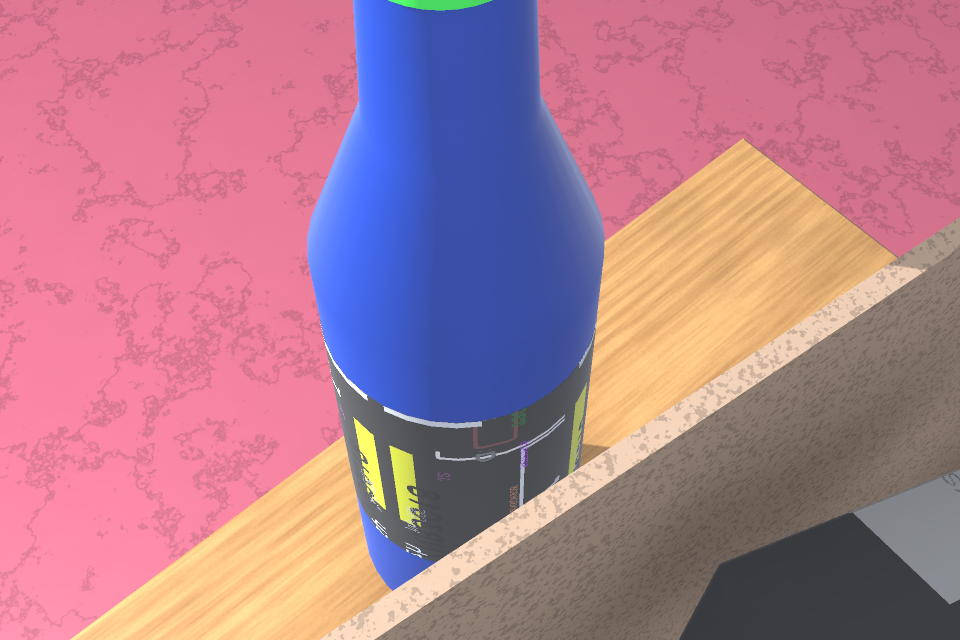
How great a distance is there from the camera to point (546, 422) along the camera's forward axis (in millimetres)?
281

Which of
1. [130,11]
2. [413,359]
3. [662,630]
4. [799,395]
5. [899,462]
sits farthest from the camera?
[130,11]

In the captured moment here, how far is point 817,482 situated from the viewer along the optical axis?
28.4 cm

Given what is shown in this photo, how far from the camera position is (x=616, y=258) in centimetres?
43.1

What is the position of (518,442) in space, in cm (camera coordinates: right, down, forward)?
(0.8, 2.6, 28.1)

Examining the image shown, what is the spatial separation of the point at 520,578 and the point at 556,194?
0.235ft

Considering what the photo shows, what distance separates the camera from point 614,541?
223 millimetres

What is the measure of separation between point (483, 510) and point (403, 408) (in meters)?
0.048

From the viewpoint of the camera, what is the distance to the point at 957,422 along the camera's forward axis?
330mm

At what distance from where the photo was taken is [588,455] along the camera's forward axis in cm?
39.2

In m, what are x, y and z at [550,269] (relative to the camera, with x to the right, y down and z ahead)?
(0.013, -0.009, 0.244)

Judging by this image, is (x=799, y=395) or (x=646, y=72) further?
(x=646, y=72)

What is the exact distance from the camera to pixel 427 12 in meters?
0.194

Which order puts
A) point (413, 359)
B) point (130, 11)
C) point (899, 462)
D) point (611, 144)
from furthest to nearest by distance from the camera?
1. point (130, 11)
2. point (611, 144)
3. point (899, 462)
4. point (413, 359)

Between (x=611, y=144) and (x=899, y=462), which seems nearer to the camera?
(x=899, y=462)

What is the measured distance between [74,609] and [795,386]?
1.262 metres

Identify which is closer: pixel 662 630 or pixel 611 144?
pixel 662 630

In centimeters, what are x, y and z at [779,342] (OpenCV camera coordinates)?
(4.9, 0.4, 21.3)

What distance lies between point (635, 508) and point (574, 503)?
0.023 m

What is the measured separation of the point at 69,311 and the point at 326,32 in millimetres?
533

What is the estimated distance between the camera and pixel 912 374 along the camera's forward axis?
266 mm

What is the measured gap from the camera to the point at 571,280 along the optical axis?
9.84 inches

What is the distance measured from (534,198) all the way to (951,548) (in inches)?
3.85
